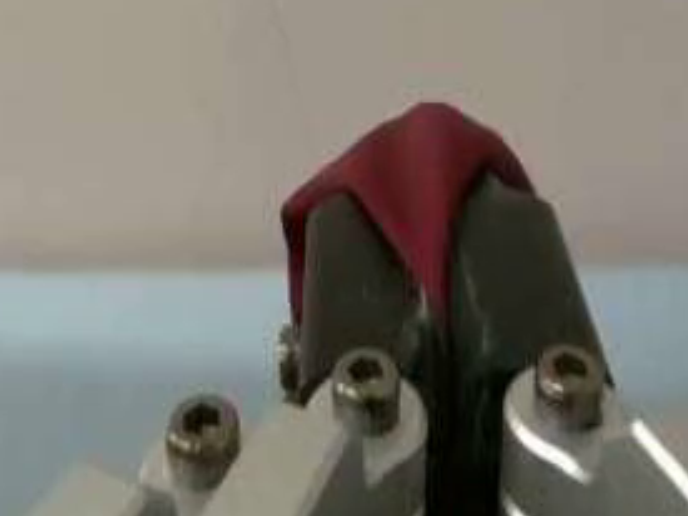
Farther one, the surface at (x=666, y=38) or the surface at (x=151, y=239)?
The surface at (x=151, y=239).
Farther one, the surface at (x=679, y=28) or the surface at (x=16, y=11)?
The farther one is the surface at (x=16, y=11).
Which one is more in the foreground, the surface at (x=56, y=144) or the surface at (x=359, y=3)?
The surface at (x=359, y=3) is closer.
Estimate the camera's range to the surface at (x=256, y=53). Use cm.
The depth is 77.8 cm.
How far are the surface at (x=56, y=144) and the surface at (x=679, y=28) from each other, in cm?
Just about 67.9 cm.
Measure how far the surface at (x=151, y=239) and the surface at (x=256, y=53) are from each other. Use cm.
It comes to 26.2 cm.
